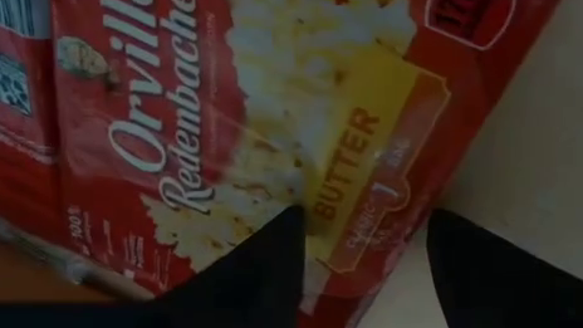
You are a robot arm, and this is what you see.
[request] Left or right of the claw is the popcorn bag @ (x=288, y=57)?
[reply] Left for the popcorn bag @ (x=288, y=57).
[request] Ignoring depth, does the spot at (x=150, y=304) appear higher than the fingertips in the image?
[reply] No.
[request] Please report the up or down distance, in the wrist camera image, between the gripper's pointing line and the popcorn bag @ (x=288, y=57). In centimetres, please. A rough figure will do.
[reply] Offset is 5 centimetres up.
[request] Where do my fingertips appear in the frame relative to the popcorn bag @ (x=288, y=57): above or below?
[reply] In the frame, the fingertips are below the popcorn bag @ (x=288, y=57).
